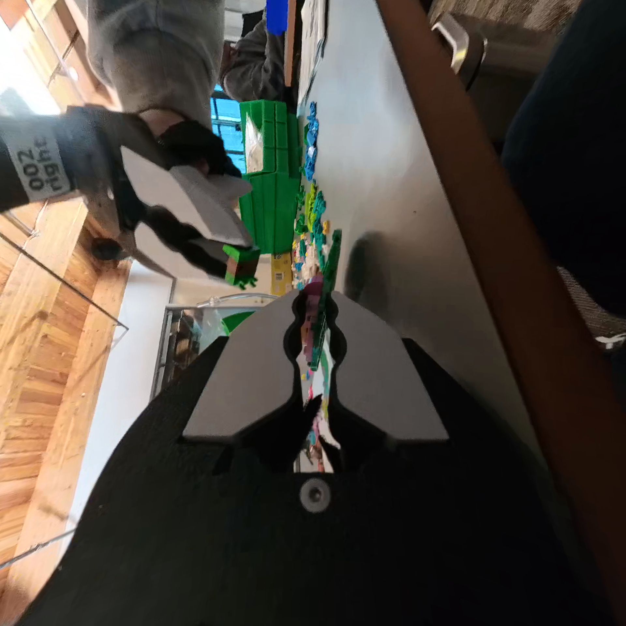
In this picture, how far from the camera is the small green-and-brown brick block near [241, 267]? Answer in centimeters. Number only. 15.2
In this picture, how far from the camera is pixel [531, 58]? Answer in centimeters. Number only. 56.6
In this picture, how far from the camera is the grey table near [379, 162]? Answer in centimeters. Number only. 15.5
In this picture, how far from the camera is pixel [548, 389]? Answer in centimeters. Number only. 6.8
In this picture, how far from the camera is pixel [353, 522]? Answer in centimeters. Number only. 4.6
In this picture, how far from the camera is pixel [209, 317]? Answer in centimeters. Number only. 439.4
